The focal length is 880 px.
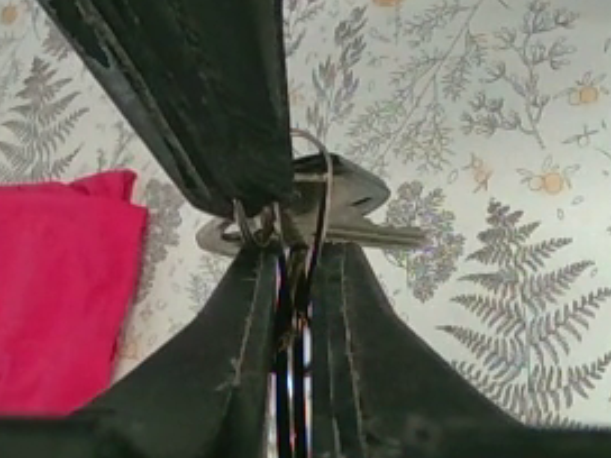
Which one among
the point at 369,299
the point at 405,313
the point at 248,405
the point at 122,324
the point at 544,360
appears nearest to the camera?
the point at 248,405

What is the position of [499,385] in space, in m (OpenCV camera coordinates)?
(0.107, 0.085, 0.491)

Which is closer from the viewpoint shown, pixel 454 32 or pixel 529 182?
pixel 529 182

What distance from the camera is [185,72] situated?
4.30 inches

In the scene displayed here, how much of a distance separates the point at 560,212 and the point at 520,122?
63 mm

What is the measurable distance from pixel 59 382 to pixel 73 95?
0.235m

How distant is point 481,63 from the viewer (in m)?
0.548

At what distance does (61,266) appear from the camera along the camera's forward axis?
634mm

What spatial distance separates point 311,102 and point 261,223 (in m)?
0.472

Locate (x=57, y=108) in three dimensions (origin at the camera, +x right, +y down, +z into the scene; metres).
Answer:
(-0.201, -0.098, 0.705)

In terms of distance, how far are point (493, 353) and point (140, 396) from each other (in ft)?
1.432

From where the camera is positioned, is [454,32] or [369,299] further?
[454,32]

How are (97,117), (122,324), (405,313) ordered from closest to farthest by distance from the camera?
(405,313), (122,324), (97,117)

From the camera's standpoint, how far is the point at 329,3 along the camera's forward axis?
613 millimetres

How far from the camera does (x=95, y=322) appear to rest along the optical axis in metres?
0.606

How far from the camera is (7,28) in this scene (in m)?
0.761

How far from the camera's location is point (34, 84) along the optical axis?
72.3cm

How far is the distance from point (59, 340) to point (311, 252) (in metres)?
0.516

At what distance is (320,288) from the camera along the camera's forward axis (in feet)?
0.381

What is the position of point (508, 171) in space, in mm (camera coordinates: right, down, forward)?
(122, -35, 522)

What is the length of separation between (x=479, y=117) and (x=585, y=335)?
0.482ft

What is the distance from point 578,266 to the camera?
490mm
